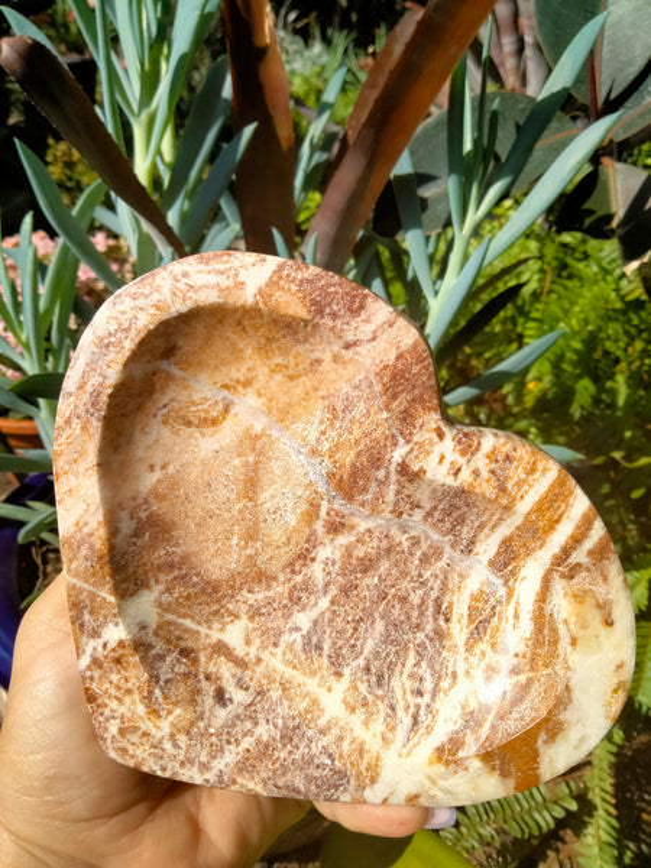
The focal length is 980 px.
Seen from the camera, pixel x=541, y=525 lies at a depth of 364 millimeters.
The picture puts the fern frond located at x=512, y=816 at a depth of 497 millimeters.
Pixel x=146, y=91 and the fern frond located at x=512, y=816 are 393 millimeters apart.
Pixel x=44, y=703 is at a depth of 422 millimeters.
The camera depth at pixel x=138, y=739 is 368 millimeters.
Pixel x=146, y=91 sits 437 millimeters from the camera.
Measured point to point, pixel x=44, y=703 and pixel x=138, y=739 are 74 millimeters apart.
